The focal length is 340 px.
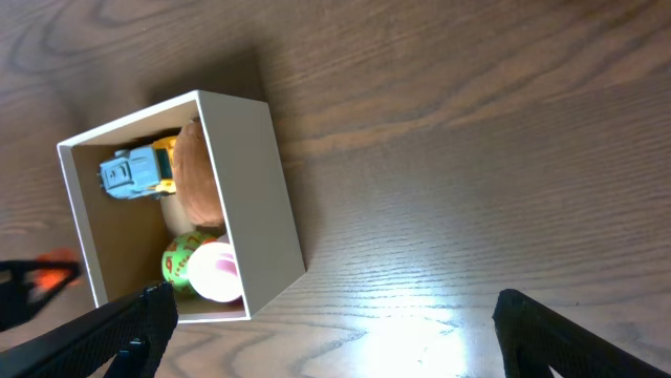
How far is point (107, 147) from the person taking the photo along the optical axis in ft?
1.232

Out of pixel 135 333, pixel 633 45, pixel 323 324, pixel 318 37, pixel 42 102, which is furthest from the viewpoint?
pixel 42 102

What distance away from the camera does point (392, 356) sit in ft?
1.123

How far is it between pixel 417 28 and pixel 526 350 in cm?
28.0

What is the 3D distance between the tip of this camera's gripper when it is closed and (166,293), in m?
0.047

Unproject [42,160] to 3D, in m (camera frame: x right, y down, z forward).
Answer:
(-0.439, -0.041, 0.509)

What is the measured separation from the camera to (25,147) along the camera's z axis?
0.520 metres

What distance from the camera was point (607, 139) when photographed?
256mm

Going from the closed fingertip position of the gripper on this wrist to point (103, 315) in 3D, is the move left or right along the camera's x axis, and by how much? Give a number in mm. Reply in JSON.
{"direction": "left", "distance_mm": 50}

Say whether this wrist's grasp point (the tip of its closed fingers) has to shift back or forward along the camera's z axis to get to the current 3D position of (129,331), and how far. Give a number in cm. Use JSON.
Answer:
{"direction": "back", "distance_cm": 1.8}

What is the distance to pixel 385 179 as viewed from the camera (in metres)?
0.323

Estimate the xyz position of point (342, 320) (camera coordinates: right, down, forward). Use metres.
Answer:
(0.010, 0.140, 0.358)

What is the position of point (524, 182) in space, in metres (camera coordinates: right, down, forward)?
(0.160, -0.004, 0.281)

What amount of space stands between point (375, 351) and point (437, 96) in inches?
10.15

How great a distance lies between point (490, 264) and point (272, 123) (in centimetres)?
25.1

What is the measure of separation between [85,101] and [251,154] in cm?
31.3

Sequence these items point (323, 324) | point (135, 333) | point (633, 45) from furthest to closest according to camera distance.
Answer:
point (323, 324) → point (633, 45) → point (135, 333)

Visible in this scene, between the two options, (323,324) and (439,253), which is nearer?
(439,253)

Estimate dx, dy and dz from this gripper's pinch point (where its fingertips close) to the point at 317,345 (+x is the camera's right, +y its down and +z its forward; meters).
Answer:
(-0.017, 0.140, 0.279)

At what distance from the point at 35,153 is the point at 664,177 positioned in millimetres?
747

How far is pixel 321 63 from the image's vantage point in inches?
13.11

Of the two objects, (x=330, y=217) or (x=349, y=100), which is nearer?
(x=349, y=100)

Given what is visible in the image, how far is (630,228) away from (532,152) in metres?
0.090

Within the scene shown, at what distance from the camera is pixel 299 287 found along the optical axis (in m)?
0.373

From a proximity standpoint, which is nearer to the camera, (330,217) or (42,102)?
(330,217)

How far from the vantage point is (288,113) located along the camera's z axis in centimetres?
35.2

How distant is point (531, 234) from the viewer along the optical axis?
0.929 ft
